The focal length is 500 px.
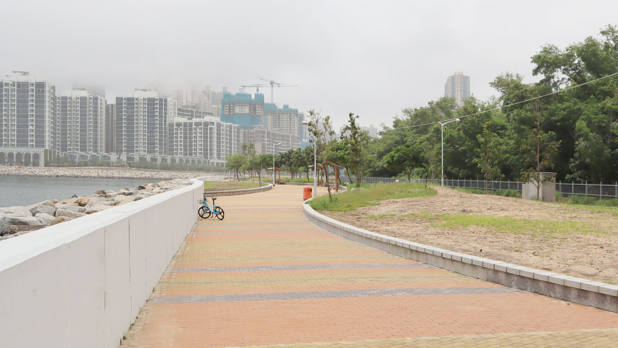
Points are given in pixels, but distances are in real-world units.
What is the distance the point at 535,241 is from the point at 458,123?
44.8 metres

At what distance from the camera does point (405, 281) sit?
8.26 metres

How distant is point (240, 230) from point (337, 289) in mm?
8273

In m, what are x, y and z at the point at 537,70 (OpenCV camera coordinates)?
(20.39, -9.22, 43.62)

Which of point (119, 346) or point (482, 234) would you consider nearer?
point (119, 346)

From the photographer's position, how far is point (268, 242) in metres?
12.9

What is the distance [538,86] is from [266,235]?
35894 mm

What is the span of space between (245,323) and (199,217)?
14.4 metres

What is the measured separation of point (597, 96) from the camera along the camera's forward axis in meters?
39.9

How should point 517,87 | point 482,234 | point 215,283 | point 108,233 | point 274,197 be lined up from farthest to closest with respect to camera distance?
point 517,87 → point 274,197 → point 482,234 → point 215,283 → point 108,233

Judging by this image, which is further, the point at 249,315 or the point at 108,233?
the point at 249,315

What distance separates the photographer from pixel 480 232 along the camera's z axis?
12.9 m

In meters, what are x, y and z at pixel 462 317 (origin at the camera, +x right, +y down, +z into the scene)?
(1.90, 1.77, 6.14)

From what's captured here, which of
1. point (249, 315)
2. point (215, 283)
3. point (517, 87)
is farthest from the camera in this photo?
point (517, 87)

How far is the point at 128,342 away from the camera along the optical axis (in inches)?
206

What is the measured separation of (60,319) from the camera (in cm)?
344

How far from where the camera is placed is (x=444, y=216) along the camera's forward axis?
1695cm

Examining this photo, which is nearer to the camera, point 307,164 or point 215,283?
point 215,283

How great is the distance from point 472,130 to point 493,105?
11.5 m

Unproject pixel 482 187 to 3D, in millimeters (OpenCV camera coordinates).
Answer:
(16061, 1209, 45774)

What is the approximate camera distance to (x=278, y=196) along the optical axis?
3653 cm

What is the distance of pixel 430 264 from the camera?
960cm

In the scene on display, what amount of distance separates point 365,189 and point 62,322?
27.3 meters
